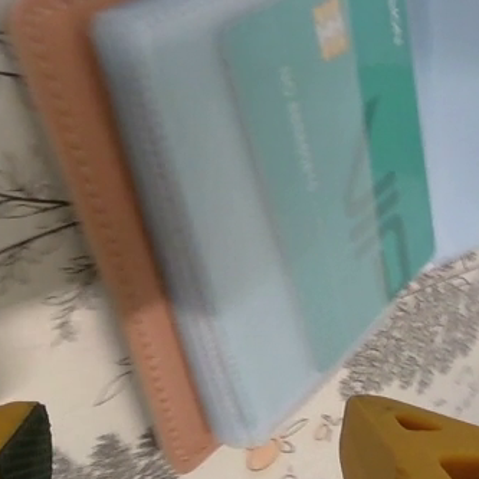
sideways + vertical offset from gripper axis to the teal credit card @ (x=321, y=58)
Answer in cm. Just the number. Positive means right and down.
2.5, -5.2
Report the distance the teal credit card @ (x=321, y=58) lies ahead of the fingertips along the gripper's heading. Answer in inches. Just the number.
1.8
